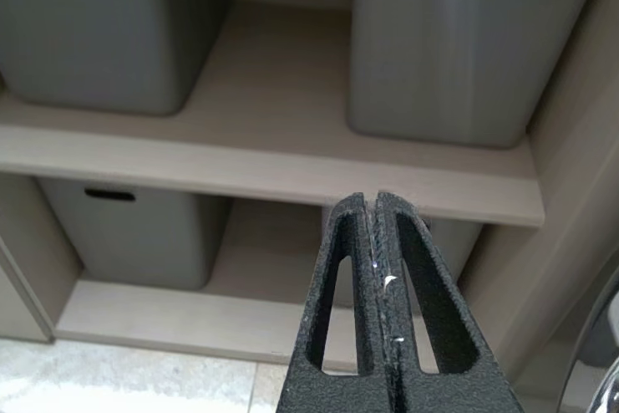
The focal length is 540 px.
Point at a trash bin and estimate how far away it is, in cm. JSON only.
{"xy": [144, 232], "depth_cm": 87.3}
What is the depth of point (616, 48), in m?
0.499
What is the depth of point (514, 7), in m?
0.543
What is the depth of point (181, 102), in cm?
70.3
